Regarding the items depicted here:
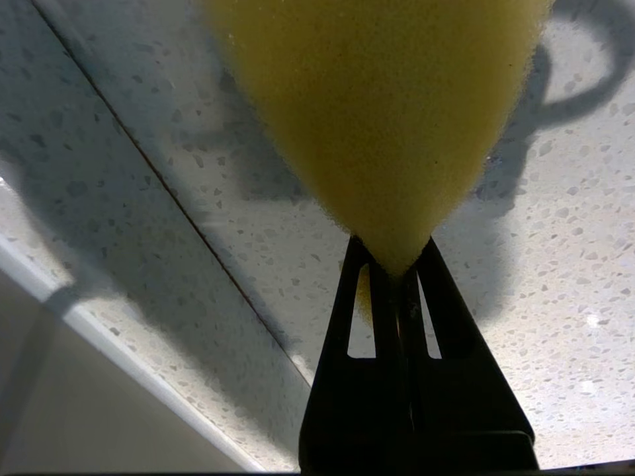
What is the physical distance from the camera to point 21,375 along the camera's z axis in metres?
0.097

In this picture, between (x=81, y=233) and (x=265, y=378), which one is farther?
(x=265, y=378)

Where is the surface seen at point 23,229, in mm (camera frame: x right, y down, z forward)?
(-61, -2, 94)

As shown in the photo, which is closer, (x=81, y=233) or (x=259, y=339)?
(x=81, y=233)

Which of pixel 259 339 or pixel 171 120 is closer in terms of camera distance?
pixel 171 120

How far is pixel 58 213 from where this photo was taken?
96 millimetres

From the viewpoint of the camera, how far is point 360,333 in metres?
0.182

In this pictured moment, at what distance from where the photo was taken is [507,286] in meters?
0.157

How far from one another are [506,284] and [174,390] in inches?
4.75

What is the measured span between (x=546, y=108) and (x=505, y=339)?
0.348 ft

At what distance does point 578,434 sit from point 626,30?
0.747 ft

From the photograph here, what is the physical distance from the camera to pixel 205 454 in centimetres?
14.9

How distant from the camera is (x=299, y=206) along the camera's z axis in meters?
0.139

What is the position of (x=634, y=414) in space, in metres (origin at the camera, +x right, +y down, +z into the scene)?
(0.174, 0.097, 0.216)

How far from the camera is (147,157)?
0.129 metres

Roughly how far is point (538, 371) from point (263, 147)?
0.165m

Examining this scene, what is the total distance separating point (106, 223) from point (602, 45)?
0.129 meters

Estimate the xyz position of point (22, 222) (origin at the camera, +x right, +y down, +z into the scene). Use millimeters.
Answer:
(-60, -3, 93)

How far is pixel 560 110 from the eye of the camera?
4.37 inches

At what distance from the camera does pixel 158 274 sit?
12.2 cm

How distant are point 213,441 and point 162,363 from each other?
0.046m
